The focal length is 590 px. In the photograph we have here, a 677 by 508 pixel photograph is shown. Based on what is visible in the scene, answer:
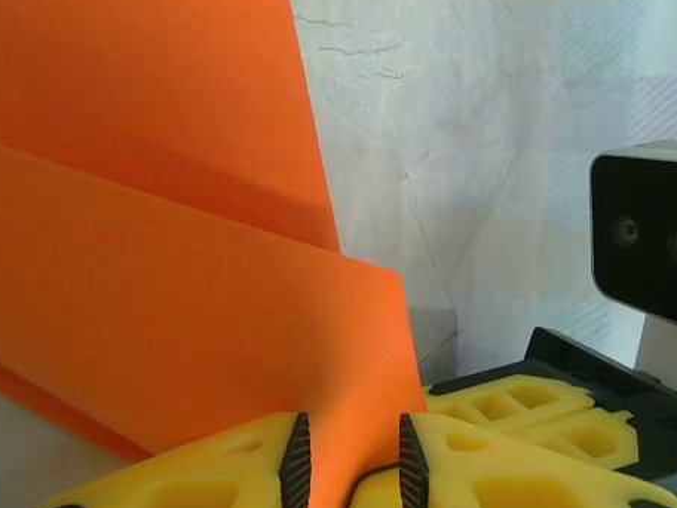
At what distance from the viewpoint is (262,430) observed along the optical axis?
0.084 m

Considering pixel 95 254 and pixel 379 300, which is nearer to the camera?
pixel 95 254

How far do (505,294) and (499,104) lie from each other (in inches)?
2.61

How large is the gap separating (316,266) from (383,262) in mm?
46

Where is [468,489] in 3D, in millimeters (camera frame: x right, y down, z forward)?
(15, 27, 67)

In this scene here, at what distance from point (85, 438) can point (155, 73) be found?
5.3 centimetres

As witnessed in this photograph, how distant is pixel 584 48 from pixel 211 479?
0.236 m

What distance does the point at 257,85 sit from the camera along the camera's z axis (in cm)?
9.6

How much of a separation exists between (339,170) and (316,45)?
25 millimetres

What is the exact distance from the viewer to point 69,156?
0.074 m

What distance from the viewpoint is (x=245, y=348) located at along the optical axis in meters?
0.092

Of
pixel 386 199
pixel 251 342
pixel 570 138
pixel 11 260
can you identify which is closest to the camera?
pixel 11 260

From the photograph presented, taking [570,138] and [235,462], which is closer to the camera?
[235,462]

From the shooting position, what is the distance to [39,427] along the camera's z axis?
3.09 inches

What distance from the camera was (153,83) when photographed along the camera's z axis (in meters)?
0.081

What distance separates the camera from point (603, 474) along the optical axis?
2.73 inches

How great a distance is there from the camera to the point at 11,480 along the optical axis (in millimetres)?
77

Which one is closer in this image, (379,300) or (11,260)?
(11,260)

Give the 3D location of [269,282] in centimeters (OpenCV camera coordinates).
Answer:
(-1.1, 0.4, 9.1)

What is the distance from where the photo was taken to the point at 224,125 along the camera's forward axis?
92mm

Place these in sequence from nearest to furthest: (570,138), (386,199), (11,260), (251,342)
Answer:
(11,260)
(251,342)
(386,199)
(570,138)

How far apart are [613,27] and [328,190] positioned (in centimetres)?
22.6

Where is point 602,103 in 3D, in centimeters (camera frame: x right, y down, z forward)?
(12.6, -7.2, 27.2)
